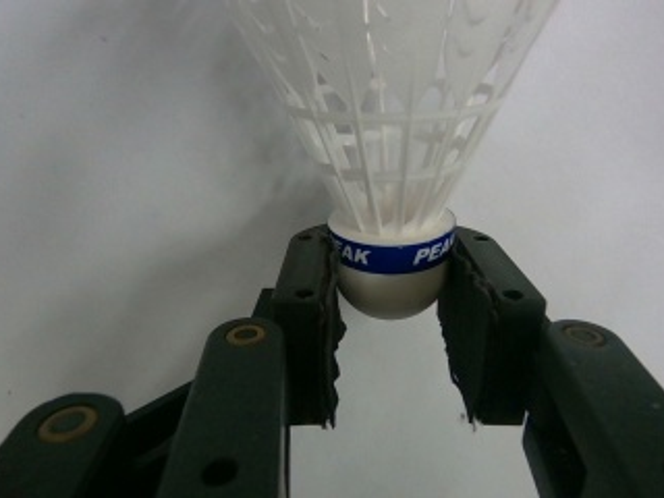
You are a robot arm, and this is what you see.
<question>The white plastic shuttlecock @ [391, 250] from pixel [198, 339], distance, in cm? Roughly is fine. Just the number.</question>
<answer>7</answer>
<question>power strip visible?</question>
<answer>nope</answer>
